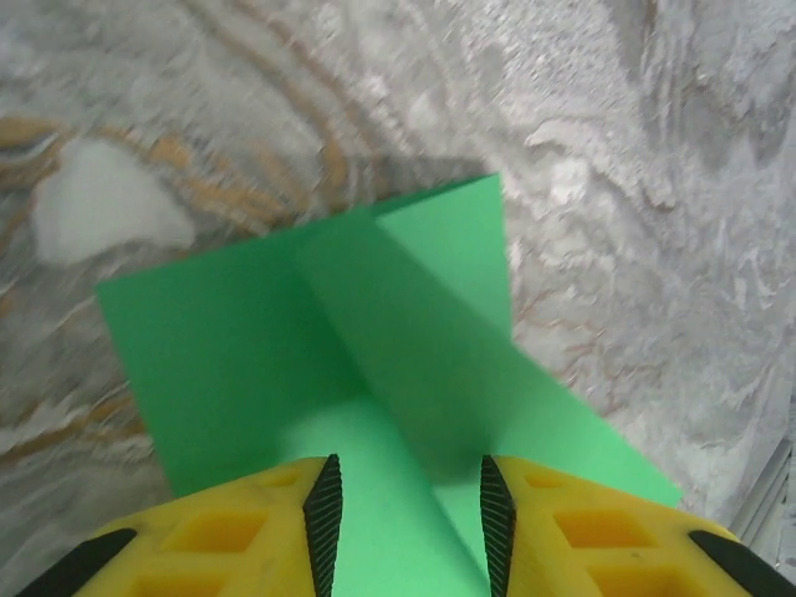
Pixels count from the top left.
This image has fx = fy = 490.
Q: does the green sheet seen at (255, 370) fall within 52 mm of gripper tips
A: Yep.
